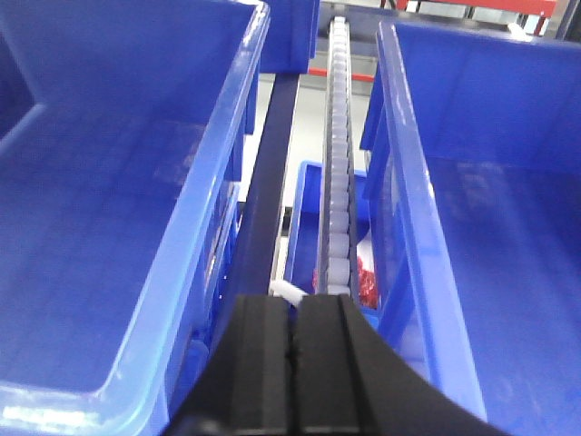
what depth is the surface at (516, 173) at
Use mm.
610 millimetres
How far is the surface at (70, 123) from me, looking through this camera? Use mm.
591 millimetres
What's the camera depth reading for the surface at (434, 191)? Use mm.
571 millimetres
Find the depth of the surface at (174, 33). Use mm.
531 millimetres
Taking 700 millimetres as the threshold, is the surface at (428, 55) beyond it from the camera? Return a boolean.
false
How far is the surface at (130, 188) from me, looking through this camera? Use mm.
512 millimetres
